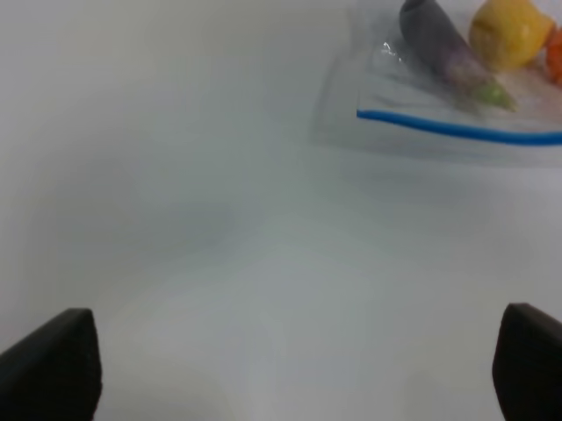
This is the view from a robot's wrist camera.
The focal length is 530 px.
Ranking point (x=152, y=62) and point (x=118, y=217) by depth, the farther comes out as point (x=152, y=62).
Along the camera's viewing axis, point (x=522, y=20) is thirty-seven centimetres out.
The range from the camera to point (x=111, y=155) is thirty-seven centimetres.
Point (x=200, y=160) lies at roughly thirty-seven centimetres from the camera.
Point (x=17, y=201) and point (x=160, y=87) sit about thirteen centimetres from each other.
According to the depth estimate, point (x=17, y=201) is thirty-five centimetres from the camera.
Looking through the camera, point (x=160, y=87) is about forty centimetres away.
